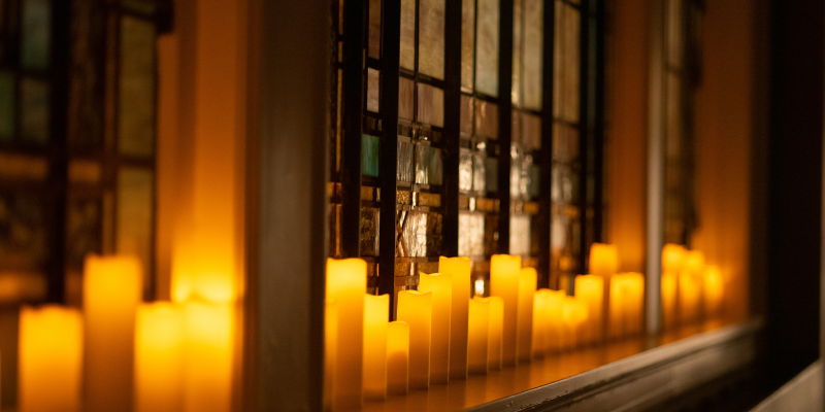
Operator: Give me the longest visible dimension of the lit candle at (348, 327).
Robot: Around 0.200 m, longest side.
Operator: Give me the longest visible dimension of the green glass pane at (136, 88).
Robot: Around 0.176 m, longest side.
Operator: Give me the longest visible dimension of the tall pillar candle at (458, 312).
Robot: Around 0.190 m, longest side.
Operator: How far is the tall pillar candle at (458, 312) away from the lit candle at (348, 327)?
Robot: ~0.229 m
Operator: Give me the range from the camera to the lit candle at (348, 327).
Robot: 1.050 m from the camera.
